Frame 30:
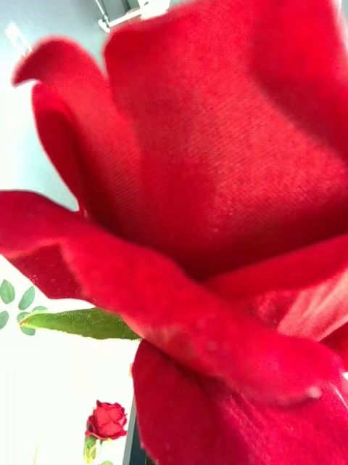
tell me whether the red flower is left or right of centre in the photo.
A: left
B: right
A
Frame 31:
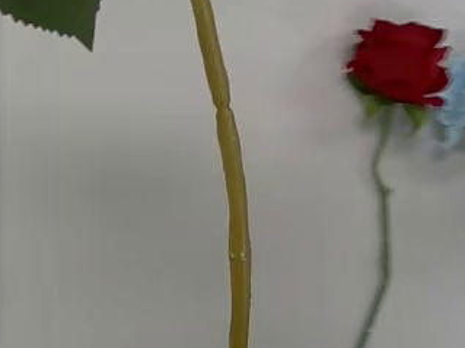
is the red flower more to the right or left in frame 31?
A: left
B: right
B
